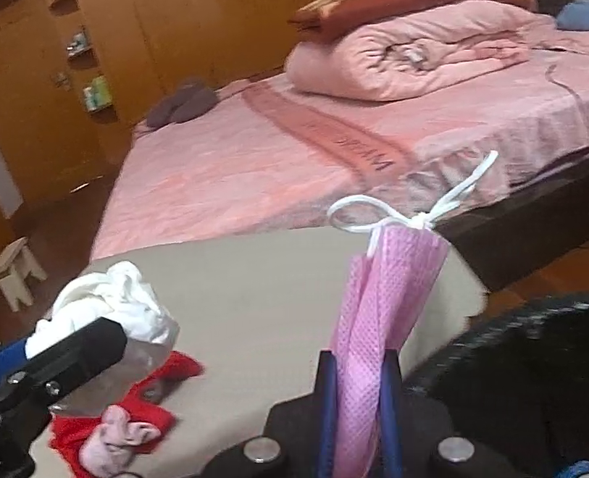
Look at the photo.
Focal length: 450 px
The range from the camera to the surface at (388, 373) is 10.6 centimeters.
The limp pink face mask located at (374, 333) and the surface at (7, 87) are 419.2 centimeters apart.
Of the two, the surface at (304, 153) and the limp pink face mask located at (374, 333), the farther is the surface at (304, 153).
